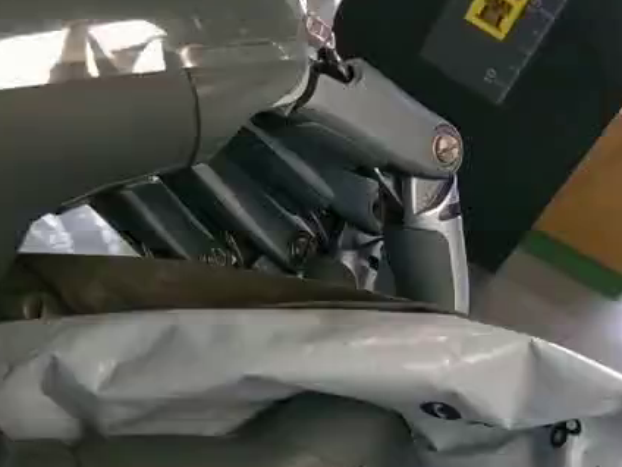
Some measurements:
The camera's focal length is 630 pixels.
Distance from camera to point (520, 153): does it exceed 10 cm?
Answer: Yes
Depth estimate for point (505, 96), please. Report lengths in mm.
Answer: 308
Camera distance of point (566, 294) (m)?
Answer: 0.39
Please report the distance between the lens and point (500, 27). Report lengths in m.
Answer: 0.29
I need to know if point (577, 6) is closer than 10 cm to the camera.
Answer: No
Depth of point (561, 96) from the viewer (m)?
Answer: 0.30
